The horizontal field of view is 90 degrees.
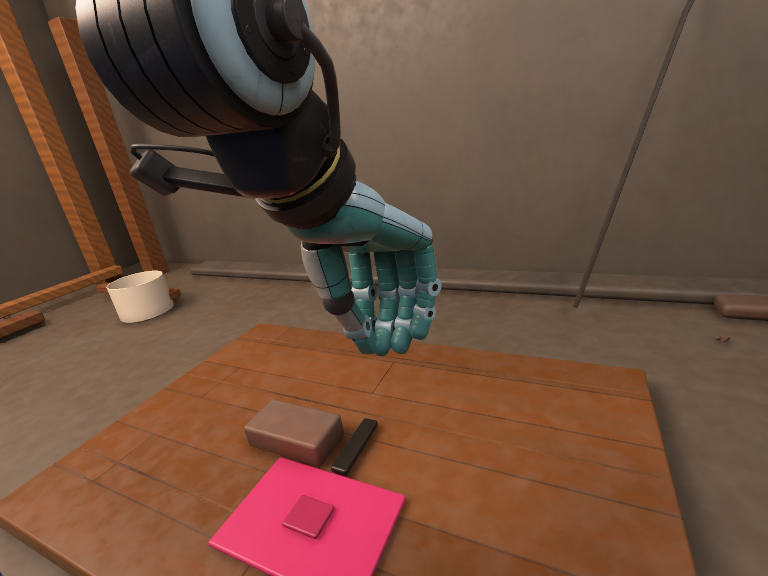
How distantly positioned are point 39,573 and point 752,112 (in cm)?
208.0

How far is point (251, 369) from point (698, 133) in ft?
5.21

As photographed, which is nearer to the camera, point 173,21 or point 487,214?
point 173,21

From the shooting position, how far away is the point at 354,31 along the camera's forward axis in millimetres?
1546

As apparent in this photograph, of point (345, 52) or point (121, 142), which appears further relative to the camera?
point (121, 142)

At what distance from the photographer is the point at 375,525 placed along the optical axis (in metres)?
0.62

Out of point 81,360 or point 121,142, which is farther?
point 121,142

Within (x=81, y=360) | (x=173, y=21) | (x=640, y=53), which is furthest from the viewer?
(x=81, y=360)

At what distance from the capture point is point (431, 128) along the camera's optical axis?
157.0cm

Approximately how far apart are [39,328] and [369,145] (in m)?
1.76

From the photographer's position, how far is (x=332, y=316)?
151.9 cm

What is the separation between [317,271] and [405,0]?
1.55 meters

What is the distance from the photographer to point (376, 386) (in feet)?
3.20

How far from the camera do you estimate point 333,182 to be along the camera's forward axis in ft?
0.72

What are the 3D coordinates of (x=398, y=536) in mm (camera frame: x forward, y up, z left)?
(608, -395, -23)

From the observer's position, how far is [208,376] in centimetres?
111.8

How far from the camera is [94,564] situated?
0.63m

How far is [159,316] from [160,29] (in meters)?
1.88

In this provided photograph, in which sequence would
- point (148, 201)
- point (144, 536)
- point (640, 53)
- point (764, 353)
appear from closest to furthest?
point (144, 536), point (764, 353), point (640, 53), point (148, 201)

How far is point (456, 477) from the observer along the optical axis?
696 mm

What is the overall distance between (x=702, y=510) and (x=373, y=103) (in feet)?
5.34

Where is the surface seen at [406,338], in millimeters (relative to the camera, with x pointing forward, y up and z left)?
(354, -47, -21)

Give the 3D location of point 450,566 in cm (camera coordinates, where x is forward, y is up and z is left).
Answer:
(55.8, -40.6, -9.7)
